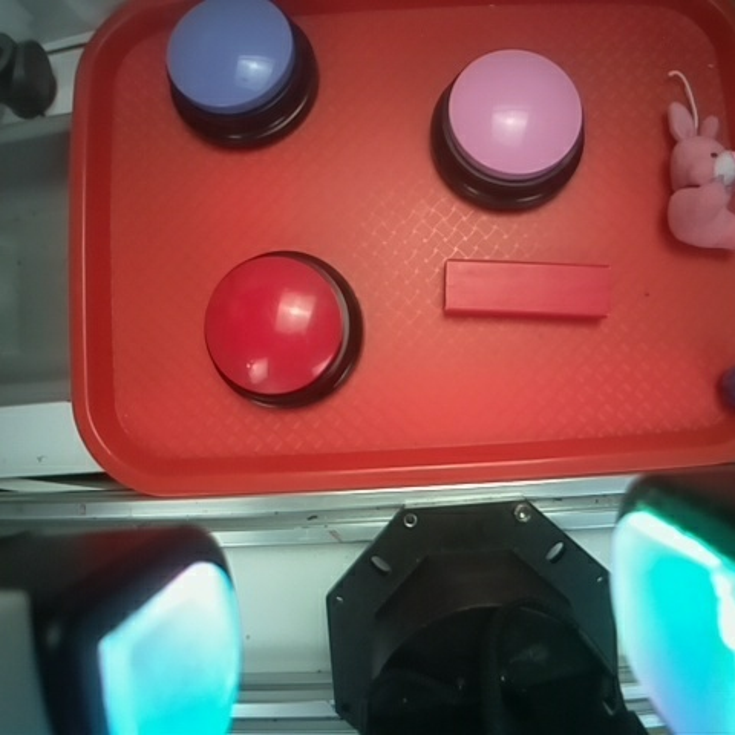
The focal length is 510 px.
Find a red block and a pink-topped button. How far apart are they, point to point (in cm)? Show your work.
Red block: pixel (525, 290), depth: about 27.8 cm
Pink-topped button: pixel (513, 115), depth: about 25.4 cm
Difference across the image: about 8.6 cm
Depth difference = 27.8 - 25.4 = 2.4 cm
Straight-line distance = sqrt(difference across the image^2 + depth difference^2) = sqrt(8.6^2 + 2.4^2) = 8.9 cm
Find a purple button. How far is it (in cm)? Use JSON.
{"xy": [235, 57], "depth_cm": 26.3}
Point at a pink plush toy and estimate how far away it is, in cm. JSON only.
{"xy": [706, 190], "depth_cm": 26.4}
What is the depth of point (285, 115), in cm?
28.0
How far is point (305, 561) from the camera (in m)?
0.282
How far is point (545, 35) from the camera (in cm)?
29.9
